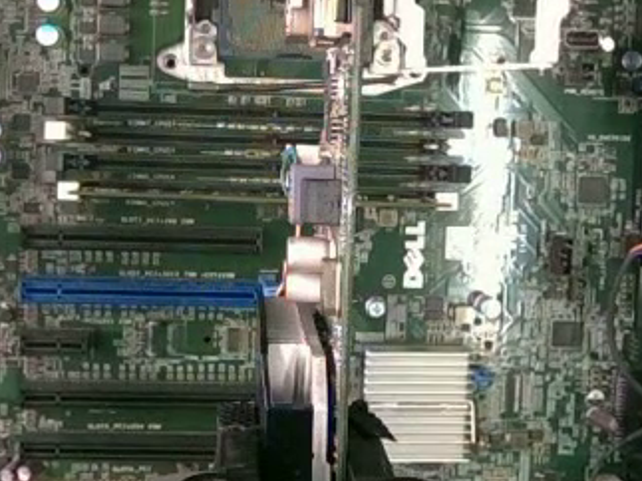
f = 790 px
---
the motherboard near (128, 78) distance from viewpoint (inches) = 11
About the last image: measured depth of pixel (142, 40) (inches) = 11
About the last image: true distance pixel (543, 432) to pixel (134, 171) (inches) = 8
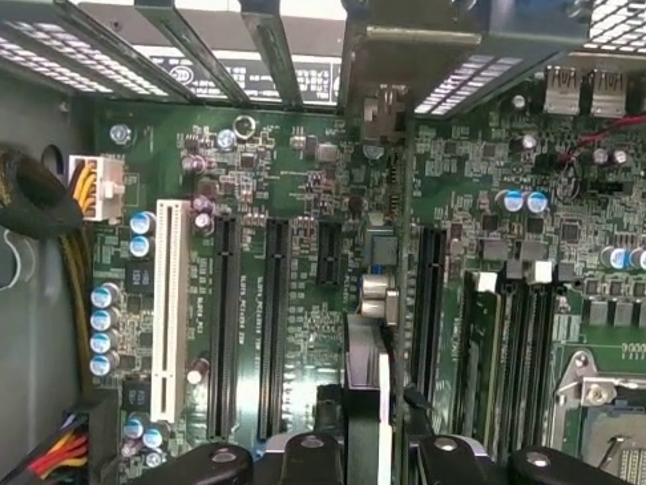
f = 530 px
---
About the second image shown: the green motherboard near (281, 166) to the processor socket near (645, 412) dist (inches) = 7
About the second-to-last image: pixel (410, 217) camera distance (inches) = 12
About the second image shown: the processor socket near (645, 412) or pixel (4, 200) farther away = processor socket near (645, 412)
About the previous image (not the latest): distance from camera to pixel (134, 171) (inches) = 11
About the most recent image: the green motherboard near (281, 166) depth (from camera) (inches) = 8
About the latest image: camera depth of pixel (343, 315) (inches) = 8
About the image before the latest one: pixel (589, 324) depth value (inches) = 13
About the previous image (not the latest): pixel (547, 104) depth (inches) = 12
